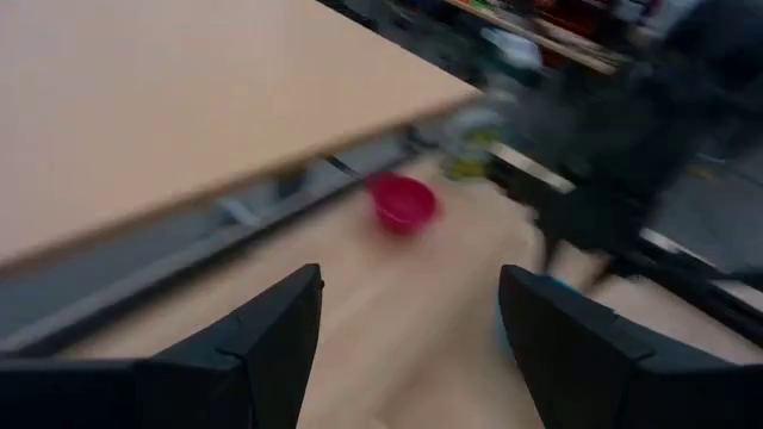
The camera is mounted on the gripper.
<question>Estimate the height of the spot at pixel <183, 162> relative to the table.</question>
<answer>about 19 mm</answer>
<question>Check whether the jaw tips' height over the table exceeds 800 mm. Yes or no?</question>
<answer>no</answer>
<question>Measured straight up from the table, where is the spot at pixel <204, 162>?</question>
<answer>about 20 mm</answer>
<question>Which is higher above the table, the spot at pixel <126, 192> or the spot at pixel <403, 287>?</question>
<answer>the spot at pixel <126, 192></answer>
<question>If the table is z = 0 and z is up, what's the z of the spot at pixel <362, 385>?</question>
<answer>about 0 mm</answer>
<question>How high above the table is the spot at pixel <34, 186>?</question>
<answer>about 17 mm</answer>
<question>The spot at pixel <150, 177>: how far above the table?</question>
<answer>about 19 mm</answer>
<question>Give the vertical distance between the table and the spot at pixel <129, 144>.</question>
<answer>about 16 mm</answer>
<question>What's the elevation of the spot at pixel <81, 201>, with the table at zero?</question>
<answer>about 19 mm</answer>
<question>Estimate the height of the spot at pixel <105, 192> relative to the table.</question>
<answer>about 20 mm</answer>
